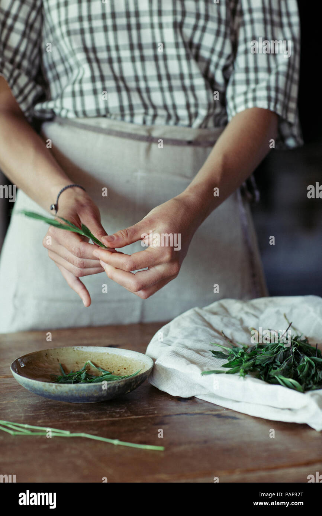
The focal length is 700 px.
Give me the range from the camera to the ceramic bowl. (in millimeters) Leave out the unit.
919
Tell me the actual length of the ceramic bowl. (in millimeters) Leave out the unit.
174
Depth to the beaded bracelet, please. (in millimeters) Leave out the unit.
1100
